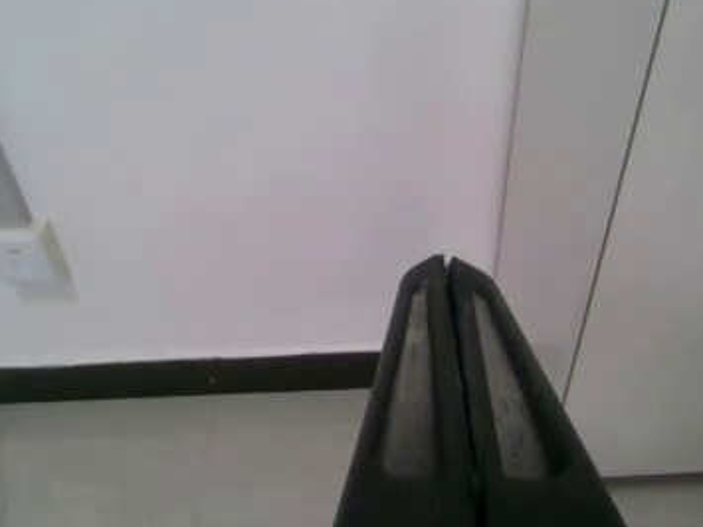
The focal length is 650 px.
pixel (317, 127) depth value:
644mm
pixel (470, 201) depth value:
692mm
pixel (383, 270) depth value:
739mm
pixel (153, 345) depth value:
787mm
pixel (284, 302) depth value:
760mm
